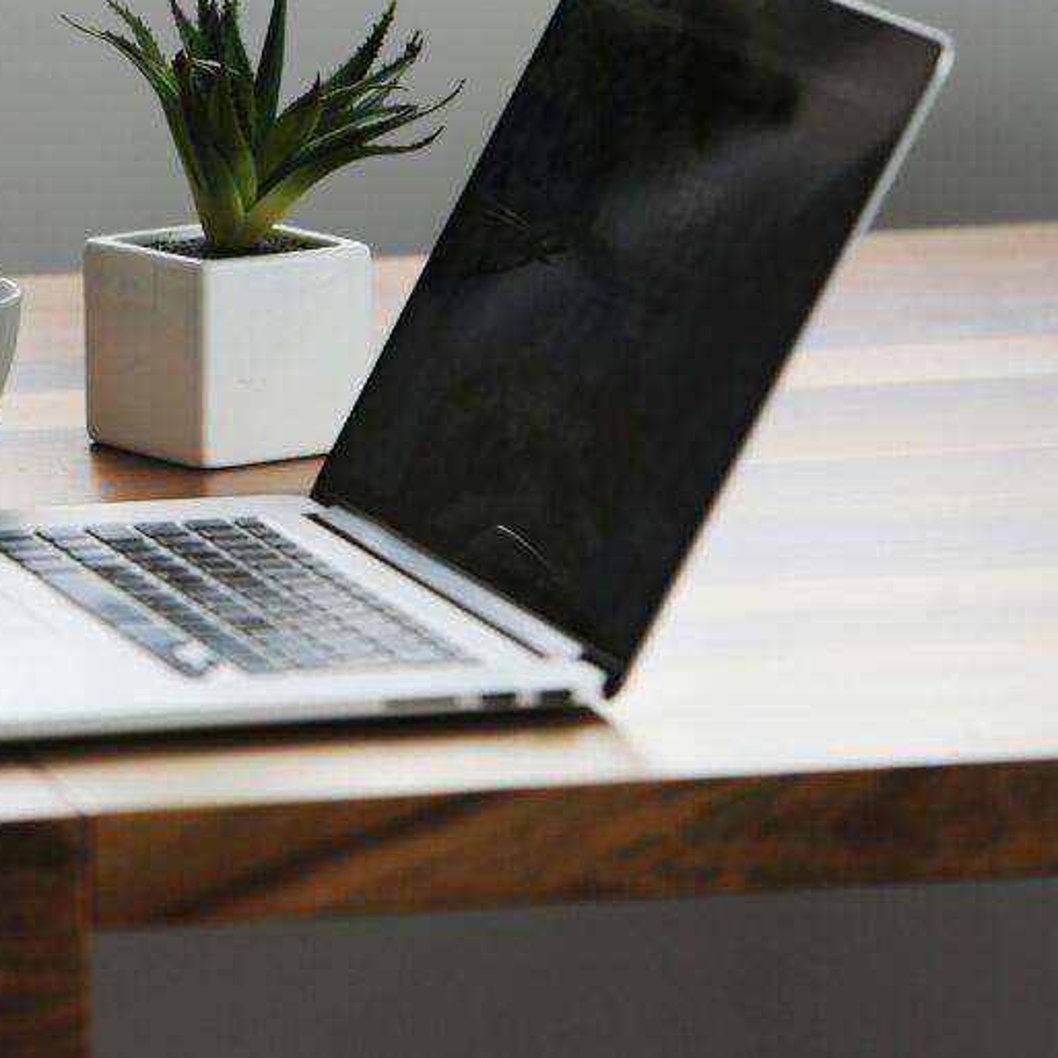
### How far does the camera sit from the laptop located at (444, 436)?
1.32 meters

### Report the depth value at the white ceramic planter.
1.43 meters

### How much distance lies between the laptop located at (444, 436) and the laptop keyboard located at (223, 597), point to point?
0.11 meters

